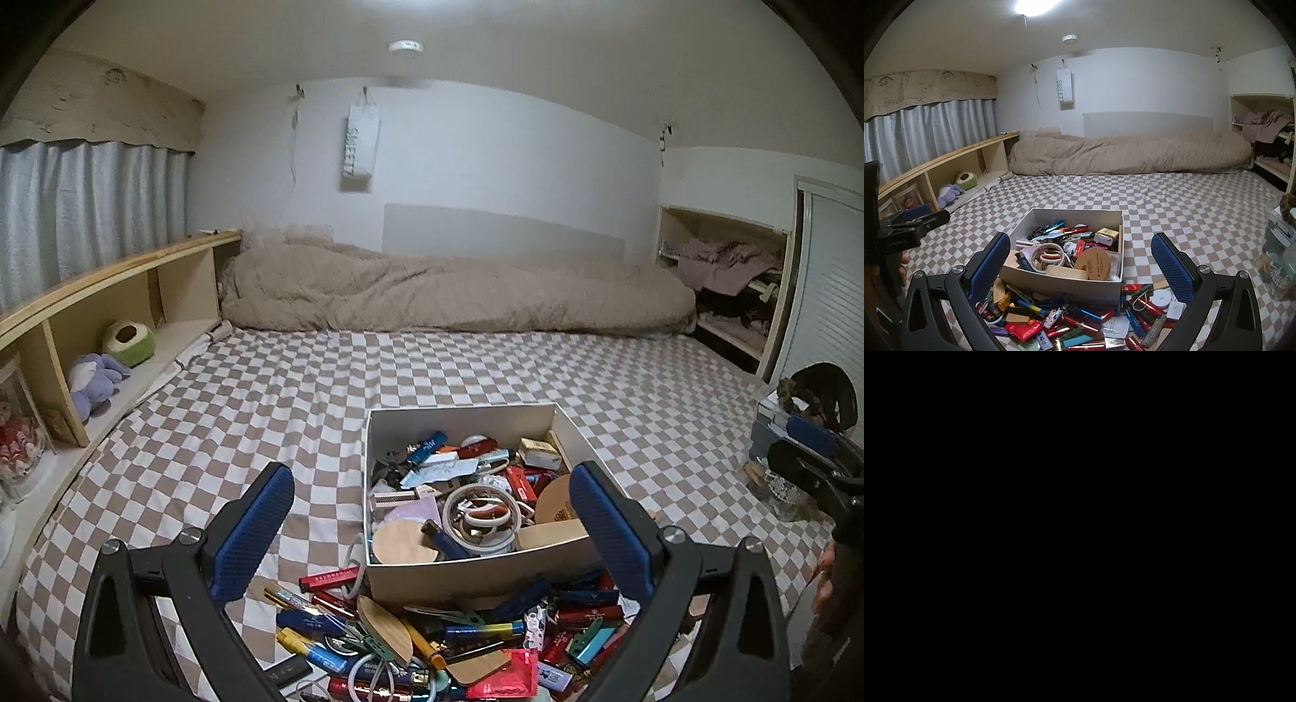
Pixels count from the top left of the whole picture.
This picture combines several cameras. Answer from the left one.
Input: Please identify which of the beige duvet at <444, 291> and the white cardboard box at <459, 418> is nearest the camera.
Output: The white cardboard box
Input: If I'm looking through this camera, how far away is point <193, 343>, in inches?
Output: 30.6 inches
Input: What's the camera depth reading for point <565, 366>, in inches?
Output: 36.1 inches
